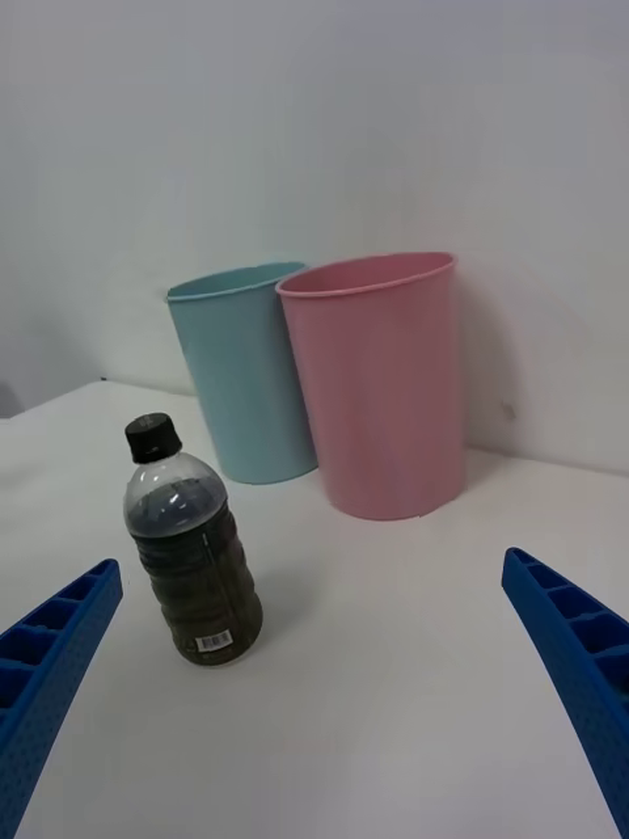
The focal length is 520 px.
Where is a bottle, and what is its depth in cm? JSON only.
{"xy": [180, 519], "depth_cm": 32.3}
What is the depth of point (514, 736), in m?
0.287
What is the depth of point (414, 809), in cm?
26.3
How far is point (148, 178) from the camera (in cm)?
72.4
